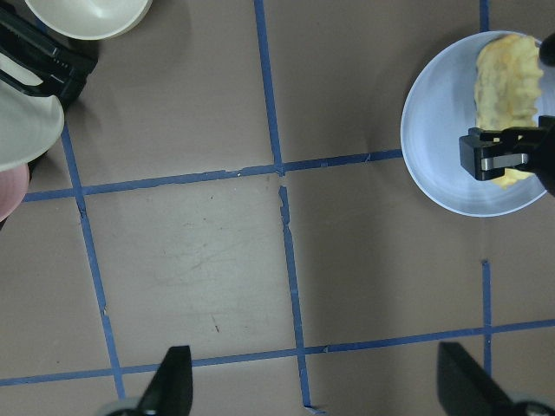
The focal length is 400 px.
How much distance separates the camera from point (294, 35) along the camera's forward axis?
44.5cm

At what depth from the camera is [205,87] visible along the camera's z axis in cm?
45.6

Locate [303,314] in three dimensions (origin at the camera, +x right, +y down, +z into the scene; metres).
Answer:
(0.028, 0.137, 0.513)

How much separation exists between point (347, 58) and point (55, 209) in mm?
387

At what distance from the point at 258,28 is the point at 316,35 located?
0.064 metres

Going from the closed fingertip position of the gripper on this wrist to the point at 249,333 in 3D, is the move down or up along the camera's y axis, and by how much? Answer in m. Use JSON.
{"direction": "down", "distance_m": 0.104}

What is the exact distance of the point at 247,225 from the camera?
489 millimetres

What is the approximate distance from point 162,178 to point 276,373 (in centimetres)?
29.2

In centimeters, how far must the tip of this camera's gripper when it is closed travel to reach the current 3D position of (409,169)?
32.9

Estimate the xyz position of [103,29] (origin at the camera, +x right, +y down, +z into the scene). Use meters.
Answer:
(-0.187, -0.187, 0.420)

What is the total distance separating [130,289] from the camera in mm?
505

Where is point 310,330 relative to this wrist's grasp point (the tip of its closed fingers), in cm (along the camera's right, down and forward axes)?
(2.5, 10.1, 35.7)

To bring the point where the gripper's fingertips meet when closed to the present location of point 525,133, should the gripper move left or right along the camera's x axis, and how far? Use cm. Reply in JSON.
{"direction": "right", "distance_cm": 19.3}

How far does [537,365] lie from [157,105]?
585 millimetres

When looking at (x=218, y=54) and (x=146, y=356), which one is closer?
(x=218, y=54)

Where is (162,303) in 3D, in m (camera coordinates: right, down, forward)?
(-0.151, 0.123, 0.509)

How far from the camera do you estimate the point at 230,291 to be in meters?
0.506

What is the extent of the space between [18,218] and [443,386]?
1.688 ft

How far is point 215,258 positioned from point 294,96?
0.217 meters

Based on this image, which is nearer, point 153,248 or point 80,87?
point 80,87

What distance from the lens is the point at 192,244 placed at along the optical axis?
494 millimetres

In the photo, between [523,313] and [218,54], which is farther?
[523,313]

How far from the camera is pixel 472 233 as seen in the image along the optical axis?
19.35 inches

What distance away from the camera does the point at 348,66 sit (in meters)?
0.452

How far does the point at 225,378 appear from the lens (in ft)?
1.742
